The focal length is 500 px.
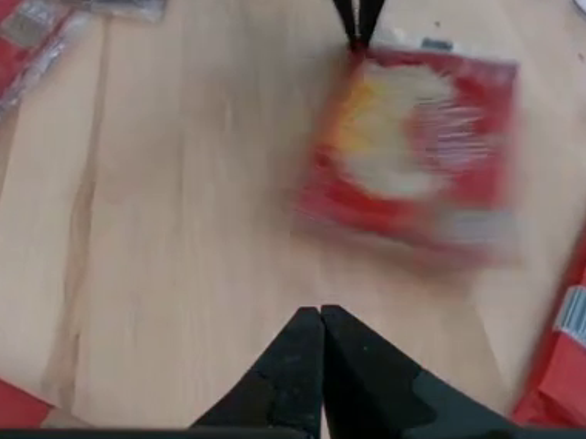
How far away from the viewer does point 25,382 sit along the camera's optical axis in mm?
199

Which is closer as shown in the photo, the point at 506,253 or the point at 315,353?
the point at 315,353

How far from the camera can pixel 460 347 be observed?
0.229m

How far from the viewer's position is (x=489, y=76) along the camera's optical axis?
30.9cm

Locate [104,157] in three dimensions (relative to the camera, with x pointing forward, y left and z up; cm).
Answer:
(26.5, 10.2, 3.3)

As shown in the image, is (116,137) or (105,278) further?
(116,137)

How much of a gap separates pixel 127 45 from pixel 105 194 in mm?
115

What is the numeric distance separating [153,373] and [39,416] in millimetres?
46

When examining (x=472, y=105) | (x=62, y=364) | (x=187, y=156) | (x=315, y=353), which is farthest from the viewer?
(x=472, y=105)

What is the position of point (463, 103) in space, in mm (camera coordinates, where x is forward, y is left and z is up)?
(293, -97, 66)

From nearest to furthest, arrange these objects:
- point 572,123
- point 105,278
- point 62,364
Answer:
1. point 62,364
2. point 105,278
3. point 572,123

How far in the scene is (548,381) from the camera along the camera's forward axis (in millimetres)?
208

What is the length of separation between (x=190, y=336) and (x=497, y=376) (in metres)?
0.138

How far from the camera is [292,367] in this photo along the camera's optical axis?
7.4 cm

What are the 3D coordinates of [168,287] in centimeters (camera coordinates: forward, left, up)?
(22.9, 5.8, -3.2)

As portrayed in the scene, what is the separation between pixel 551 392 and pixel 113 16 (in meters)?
0.326

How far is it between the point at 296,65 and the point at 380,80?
2.15 inches

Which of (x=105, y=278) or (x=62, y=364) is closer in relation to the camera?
(x=62, y=364)

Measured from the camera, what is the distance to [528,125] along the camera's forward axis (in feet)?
1.020

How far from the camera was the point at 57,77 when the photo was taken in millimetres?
292

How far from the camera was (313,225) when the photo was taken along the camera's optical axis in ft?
0.839

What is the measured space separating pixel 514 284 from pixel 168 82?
222 millimetres

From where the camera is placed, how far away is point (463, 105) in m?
0.292
